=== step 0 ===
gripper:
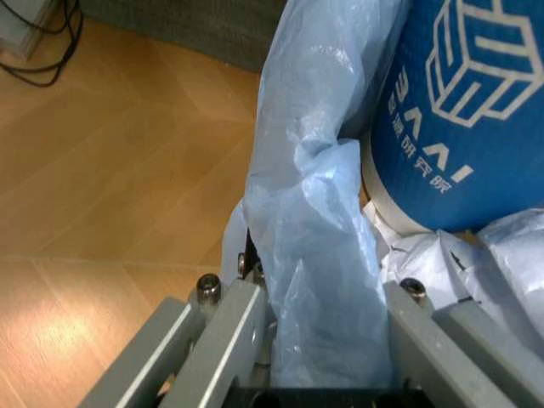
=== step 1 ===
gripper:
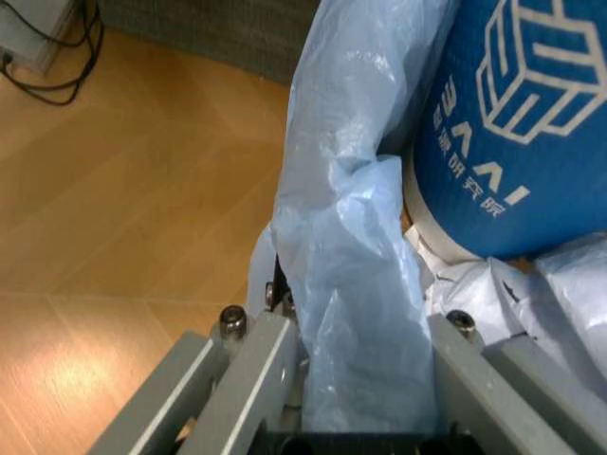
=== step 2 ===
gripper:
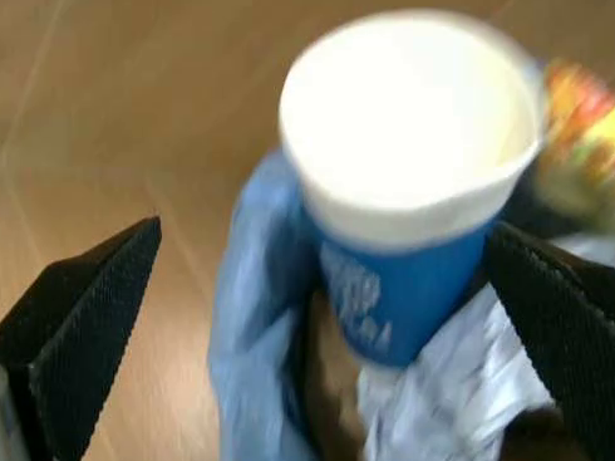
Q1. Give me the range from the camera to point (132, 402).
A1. That's 16.0 inches.

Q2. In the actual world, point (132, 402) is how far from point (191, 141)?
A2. Best guess: 9.3 inches.

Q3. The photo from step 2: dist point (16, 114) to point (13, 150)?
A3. About 1.7 inches apart.

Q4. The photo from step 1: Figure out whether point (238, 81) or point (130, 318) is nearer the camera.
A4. Point (130, 318) is nearer the lens.

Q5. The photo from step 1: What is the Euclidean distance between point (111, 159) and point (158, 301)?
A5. Around 12.6 inches.

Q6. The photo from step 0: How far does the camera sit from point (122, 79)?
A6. Its depth is about 34.9 inches.

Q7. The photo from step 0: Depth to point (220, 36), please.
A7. The depth is 38.2 inches.

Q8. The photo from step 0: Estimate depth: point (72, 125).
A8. Estimated at 31.5 inches.

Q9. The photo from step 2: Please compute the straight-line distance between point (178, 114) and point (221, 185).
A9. It's about 3.9 inches.

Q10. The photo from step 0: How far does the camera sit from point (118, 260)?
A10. It's 29.6 inches away.

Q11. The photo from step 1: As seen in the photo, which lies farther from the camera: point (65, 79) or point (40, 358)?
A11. Point (65, 79) is the more distant one.

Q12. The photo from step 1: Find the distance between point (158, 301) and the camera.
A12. I'd say 30.1 inches.

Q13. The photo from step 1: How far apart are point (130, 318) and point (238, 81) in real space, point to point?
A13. Around 24.6 inches.

